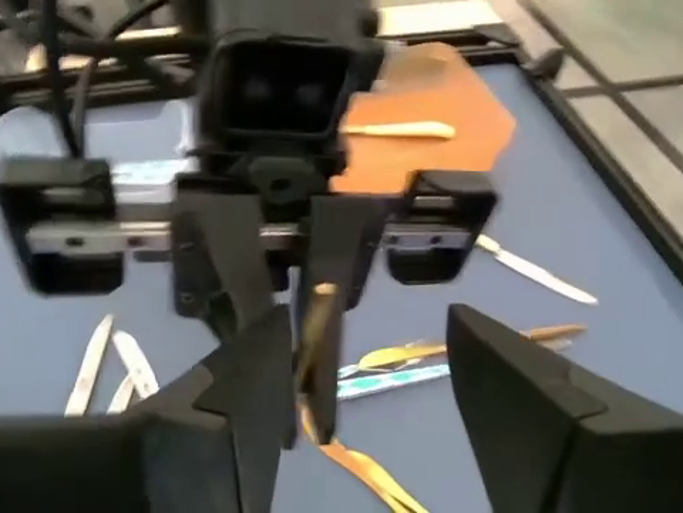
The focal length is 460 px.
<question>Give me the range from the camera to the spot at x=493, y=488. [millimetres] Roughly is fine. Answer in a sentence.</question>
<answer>Along the camera's viewing axis, the spot at x=493, y=488 is 85 mm out.</answer>
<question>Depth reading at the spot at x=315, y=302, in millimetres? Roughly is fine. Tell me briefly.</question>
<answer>The depth at the spot at x=315, y=302 is 145 mm.</answer>
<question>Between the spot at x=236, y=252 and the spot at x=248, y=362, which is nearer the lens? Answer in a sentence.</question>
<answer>Measured from the camera, the closer of the spot at x=248, y=362 and the spot at x=236, y=252 is the spot at x=248, y=362.</answer>
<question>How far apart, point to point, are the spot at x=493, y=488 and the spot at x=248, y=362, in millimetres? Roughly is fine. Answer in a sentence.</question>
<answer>Going straight from the spot at x=493, y=488 to the spot at x=248, y=362 covers 50 mm.</answer>
